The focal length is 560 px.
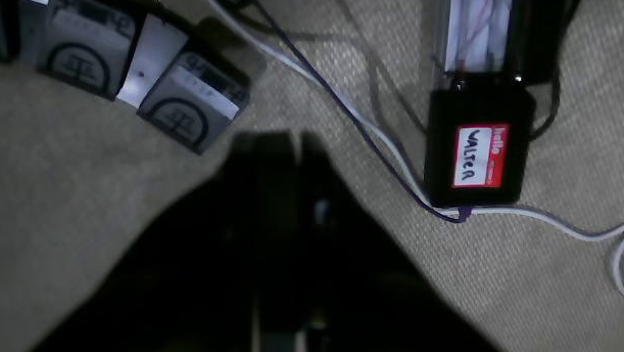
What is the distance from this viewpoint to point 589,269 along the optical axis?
0.837 m

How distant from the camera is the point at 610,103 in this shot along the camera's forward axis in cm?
70.2

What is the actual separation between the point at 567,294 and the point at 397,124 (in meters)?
0.408

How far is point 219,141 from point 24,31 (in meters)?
0.252

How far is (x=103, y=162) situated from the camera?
70.1 cm

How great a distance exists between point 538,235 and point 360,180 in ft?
0.881

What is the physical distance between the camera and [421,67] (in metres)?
0.646

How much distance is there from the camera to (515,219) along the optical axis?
2.599ft

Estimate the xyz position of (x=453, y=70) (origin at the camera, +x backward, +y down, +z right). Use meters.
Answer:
(-0.603, -0.113, 0.149)

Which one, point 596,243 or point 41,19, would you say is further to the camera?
point 596,243

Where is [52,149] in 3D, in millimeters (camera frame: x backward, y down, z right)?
(-692, -34, -336)

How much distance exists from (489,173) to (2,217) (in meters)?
0.646

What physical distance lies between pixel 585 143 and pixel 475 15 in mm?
273

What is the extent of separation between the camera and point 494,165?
0.629 metres

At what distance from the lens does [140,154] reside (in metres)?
0.695

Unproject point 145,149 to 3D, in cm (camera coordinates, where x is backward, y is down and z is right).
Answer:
(-69.0, -3.3, -21.2)

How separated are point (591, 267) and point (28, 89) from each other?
31.72 inches

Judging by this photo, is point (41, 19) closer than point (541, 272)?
Yes

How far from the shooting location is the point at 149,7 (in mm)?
593

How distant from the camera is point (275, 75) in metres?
0.657
